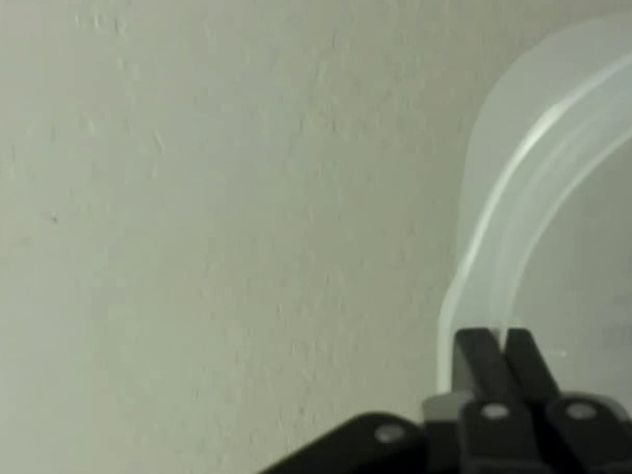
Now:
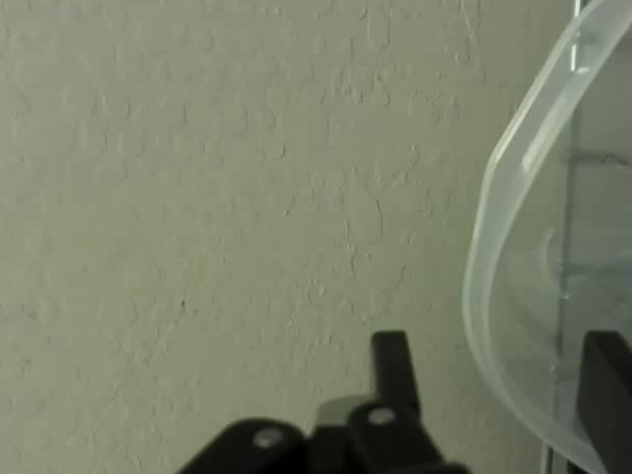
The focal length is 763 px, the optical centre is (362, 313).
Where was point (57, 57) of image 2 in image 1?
[445, 71]
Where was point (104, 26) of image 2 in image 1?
[471, 43]
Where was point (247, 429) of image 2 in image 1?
on the gripper
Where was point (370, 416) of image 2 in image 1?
on the gripper
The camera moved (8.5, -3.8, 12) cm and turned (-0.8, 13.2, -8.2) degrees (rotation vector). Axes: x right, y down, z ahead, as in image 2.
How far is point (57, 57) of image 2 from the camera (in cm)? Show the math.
In image 1: (445, 71)
Lens distortion: small
Without the rotation = (445, 71) rotated by (0.8, -13.2, 8.2) degrees = (304, 62)
Parallax in x = 304 - 57 = 247 px
Pixels from centre = 304 - 362 = -58 px
Depth = (focal length * move right - pixels from centre * move ahead) / parallax = (763 * 8.5 - (-58) * 12) / 247 = (6485.5 - (-696)) / 247 = 7181.5 / 247 = 29.1 cm
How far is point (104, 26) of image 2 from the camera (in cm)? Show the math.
In image 1: (471, 43)
Lens distortion: small
Without the rotation = (471, 43) rotated by (0.8, -13.2, 8.2) degrees = (333, 40)
Parallax in x = 333 - 104 = 229 px
Pixels from centre = 333 - 362 = -29 px
Depth = (focal length * move right - pixels from centre * move ahead) / parallax = (763 * 8.5 - (-29) * 12) / 229 = (6485.5 - (-348)) / 229 = 6833.5 / 229 = 29.8 cm
